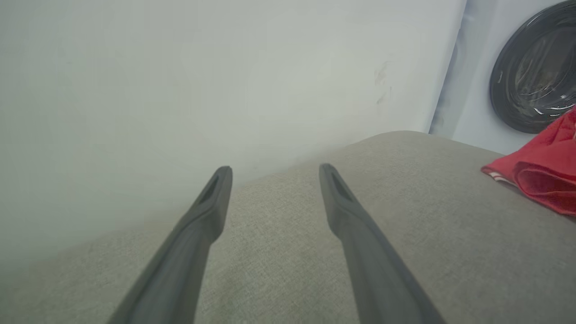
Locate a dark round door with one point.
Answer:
(535, 76)

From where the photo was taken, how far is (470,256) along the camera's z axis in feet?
0.597

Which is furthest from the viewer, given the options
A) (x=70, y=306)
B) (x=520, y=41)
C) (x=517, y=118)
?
(x=517, y=118)

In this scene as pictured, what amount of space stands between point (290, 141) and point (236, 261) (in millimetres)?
370

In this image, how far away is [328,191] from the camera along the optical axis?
89 mm

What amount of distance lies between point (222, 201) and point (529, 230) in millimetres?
306

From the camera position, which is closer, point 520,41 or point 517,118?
point 520,41

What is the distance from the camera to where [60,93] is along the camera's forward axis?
0.867 ft

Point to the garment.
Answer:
(540, 175)

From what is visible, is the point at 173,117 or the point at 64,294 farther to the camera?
the point at 173,117

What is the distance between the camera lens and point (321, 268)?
0.574 ft

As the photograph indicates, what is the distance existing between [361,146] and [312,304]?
32.6 centimetres

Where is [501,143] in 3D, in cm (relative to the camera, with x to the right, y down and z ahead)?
(95.9, -5.0, 94.7)

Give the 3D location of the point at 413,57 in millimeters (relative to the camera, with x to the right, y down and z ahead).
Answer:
(417, -320, 712)

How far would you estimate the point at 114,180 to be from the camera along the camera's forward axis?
0.334 m

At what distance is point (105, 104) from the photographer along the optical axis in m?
0.297

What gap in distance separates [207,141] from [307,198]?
23.3 centimetres

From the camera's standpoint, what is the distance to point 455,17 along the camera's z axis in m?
0.787

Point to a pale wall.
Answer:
(202, 90)

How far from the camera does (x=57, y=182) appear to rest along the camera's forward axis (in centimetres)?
29.2
